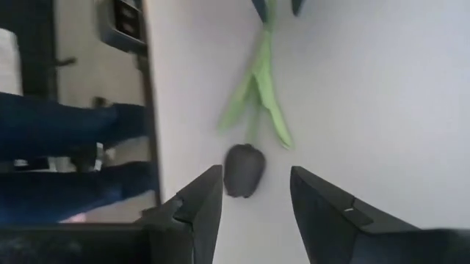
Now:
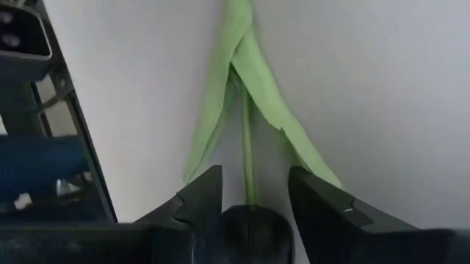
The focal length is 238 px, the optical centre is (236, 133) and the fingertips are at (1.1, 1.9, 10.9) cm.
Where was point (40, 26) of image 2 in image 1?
[139, 20]
